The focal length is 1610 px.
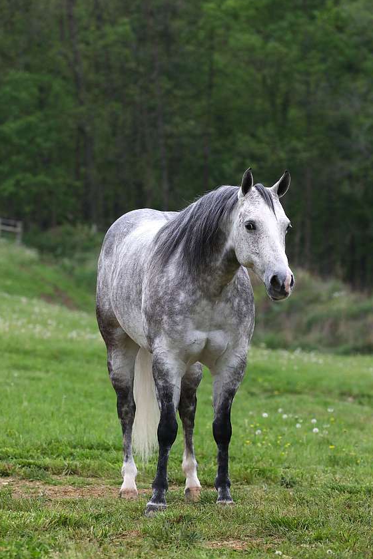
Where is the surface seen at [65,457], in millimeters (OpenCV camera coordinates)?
(-1279, 1885, 17083)

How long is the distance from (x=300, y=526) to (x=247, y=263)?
78.7 inches

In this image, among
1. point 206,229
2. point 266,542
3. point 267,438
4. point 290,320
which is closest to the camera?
point 266,542

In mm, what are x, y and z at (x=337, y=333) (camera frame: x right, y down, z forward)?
(5121, 1843, 54783)

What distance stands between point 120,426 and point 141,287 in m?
6.14

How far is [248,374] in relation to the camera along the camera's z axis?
32660 mm

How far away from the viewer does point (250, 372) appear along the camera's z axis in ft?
109

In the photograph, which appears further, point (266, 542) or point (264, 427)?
point (264, 427)

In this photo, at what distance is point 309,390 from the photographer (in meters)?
31.0

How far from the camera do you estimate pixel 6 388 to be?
2366 cm

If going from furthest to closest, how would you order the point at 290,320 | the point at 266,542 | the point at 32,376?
the point at 290,320, the point at 32,376, the point at 266,542

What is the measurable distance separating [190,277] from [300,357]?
27.8m

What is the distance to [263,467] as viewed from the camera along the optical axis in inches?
657

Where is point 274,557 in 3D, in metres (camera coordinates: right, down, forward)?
(0.55, 1.76, 10.21)

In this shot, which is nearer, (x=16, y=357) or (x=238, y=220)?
(x=238, y=220)

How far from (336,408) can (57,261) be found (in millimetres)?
52386

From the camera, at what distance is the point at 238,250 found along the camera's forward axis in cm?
1233

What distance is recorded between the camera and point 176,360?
12931mm

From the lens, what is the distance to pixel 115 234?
17.0 meters

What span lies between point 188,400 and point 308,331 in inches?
1637

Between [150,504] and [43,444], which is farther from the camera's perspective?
[43,444]

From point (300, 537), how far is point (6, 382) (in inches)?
568

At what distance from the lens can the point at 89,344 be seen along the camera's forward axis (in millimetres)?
34097
